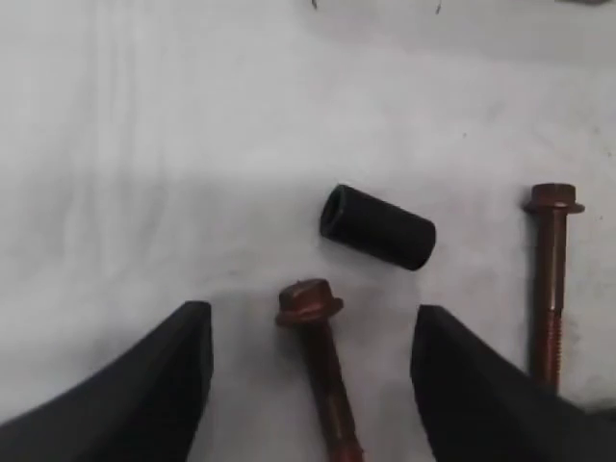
depth order the spot at (540, 143) vs the bolt at (324, 386) - farther - the spot at (540, 143)
est. distance the bolt at (324, 386) to the spot at (190, 373) - 2.0 in
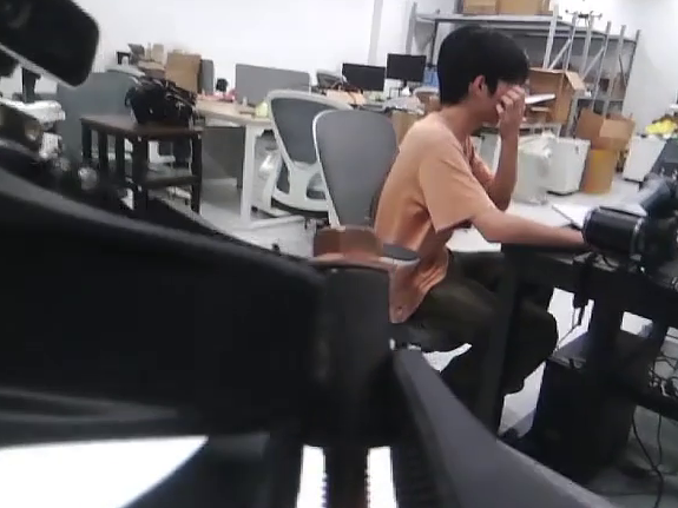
depth order the bolt at (347, 243) vs the spot at (675, 479) - farther - the spot at (675, 479)
est. distance the spot at (559, 60) to the bolt at (347, 243) - 270.4 in
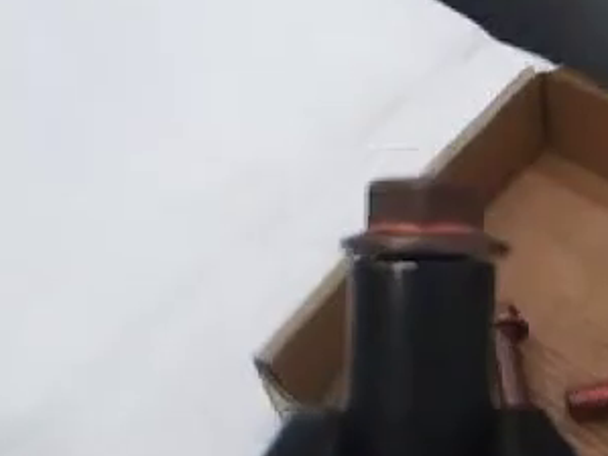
depth order the black sleeve at (419, 369) vs the spot at (43, 194) - farther - the spot at (43, 194)
est. distance the spot at (306, 68) to the black sleeve at (419, 369) - 12.8 in
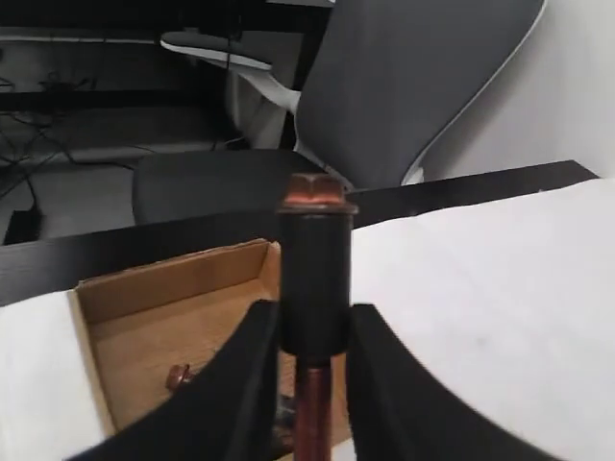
depth order the black strip at (461, 192) vs the grey office chair at (413, 86) - farther - the grey office chair
est. distance the black held sleeve at (312, 279) to the spot at (446, 397) - 1.7 in
